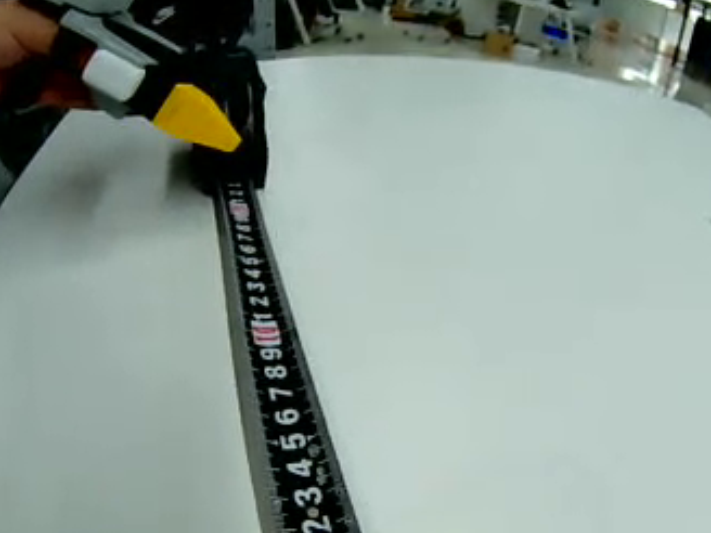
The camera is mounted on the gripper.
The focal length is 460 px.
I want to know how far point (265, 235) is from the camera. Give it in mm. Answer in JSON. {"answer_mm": 226}
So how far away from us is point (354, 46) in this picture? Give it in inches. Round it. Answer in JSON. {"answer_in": 141}
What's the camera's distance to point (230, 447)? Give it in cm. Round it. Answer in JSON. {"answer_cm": 14}
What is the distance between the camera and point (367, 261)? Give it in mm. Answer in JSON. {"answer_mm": 225}
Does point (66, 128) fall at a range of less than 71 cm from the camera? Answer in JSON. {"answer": true}
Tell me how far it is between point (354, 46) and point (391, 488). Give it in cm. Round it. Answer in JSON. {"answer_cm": 397}
